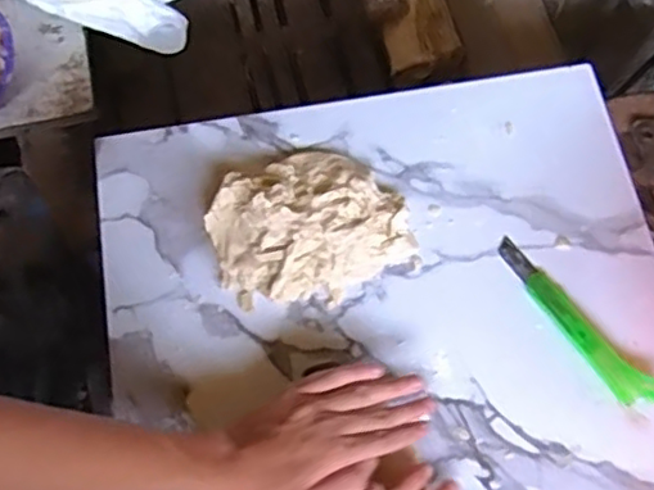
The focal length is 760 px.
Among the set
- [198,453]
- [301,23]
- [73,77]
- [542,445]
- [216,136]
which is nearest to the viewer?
[198,453]

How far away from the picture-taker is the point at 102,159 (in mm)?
703

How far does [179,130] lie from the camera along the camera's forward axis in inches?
28.29

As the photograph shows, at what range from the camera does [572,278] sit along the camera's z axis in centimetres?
67.7

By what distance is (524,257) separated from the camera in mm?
683

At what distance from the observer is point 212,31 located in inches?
46.68

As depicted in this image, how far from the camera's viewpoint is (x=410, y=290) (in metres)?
0.670

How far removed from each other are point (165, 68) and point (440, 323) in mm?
674

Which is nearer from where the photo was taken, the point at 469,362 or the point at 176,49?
the point at 469,362

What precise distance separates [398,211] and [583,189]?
0.180m

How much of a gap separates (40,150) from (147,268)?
1.261 ft

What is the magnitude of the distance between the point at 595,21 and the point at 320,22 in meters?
0.435

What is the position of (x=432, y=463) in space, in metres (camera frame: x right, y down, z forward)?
(0.086, 0.178, 0.619)

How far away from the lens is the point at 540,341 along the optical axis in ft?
2.149

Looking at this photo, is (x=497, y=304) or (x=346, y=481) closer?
(x=346, y=481)

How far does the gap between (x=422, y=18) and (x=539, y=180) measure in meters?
0.556

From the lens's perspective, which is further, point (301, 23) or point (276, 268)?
point (301, 23)

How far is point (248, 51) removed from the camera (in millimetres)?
1193

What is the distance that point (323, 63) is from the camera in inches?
47.20

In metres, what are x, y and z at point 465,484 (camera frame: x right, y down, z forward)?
(0.112, 0.193, 0.615)

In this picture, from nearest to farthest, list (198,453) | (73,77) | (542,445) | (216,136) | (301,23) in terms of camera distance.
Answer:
(198,453) → (542,445) → (216,136) → (73,77) → (301,23)

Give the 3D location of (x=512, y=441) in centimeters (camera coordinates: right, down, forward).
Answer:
(15.3, 16.3, 63.0)

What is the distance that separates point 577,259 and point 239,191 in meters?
0.308
